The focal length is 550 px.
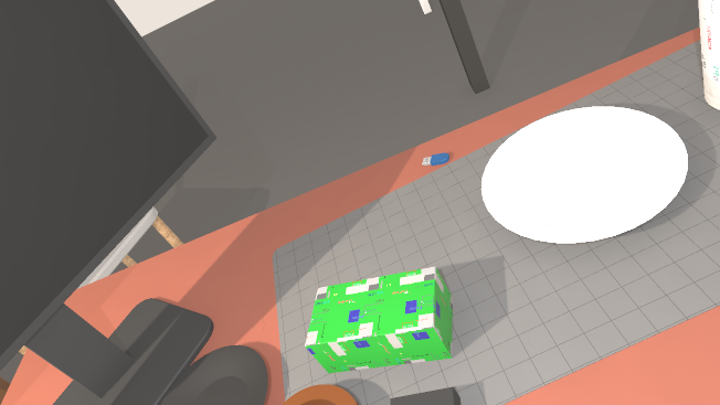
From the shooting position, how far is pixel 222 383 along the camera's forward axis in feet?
2.07

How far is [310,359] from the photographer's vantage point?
1.987 ft

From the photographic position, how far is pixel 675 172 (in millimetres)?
545

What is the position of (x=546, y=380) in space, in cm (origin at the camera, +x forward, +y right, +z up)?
(47.8, 16.0, -15.2)

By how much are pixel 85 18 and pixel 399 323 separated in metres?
0.48

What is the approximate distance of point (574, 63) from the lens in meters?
1.95

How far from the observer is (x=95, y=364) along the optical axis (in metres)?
0.68

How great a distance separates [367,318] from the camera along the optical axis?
1.768ft

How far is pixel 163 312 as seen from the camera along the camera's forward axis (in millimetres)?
758

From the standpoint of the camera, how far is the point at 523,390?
1.576ft

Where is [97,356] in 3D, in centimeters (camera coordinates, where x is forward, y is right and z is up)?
(68.2, -31.5, -18.5)

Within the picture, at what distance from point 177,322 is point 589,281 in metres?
0.51

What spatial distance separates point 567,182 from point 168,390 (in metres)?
0.52

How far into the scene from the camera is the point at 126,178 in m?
0.68

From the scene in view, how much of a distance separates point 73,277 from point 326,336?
0.31 metres

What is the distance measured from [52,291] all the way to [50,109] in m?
0.20

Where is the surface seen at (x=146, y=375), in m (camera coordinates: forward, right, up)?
(0.685, -0.258, -0.209)
